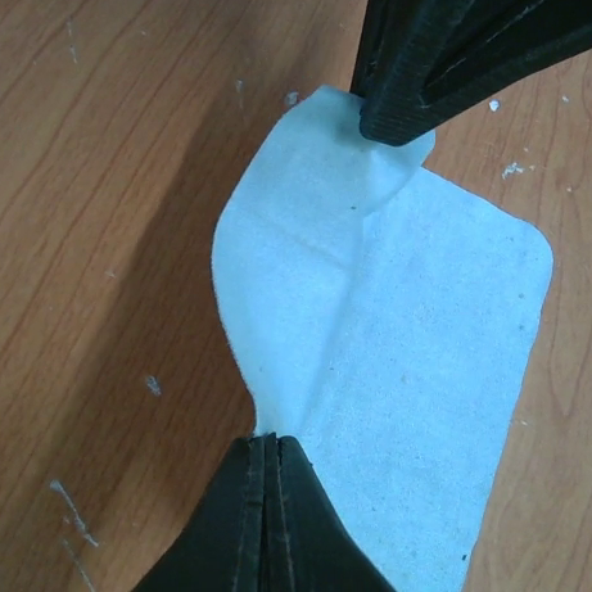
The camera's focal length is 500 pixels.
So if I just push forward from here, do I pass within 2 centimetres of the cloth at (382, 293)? No
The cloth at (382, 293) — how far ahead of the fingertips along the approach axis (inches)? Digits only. 2.9
